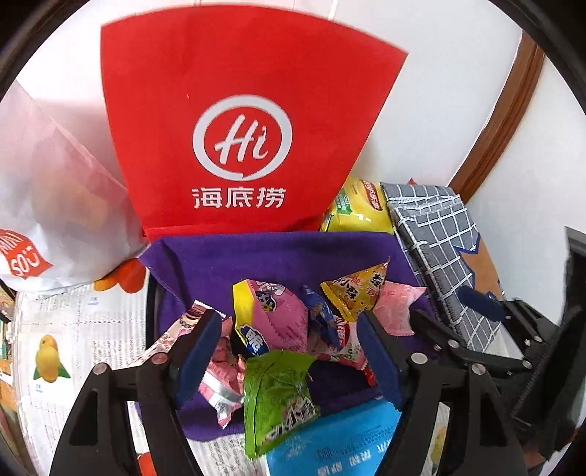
- Please compute the straight-line distance between the pink-and-yellow packet at (273, 319) and the blue pack at (330, 443).
- 118 millimeters.
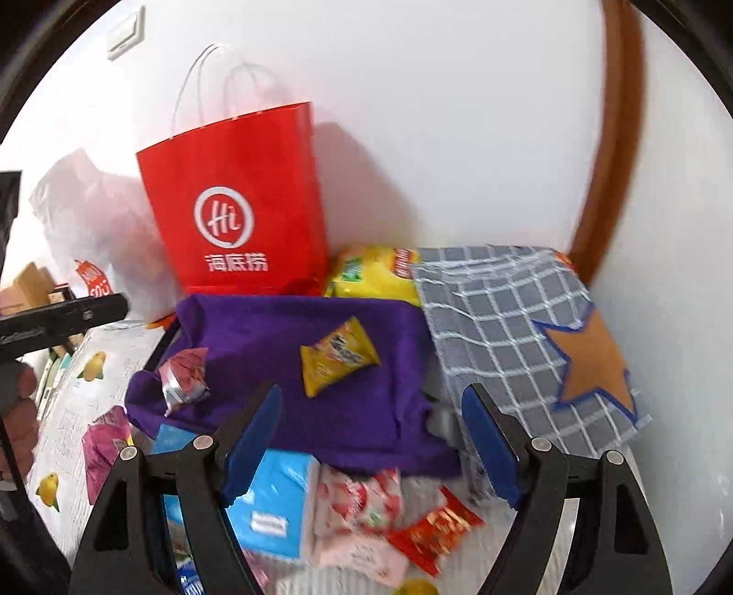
- Please compute the straight-line distance between the purple cloth at (275, 339) and the point at (435, 340).
- 200 millimeters.
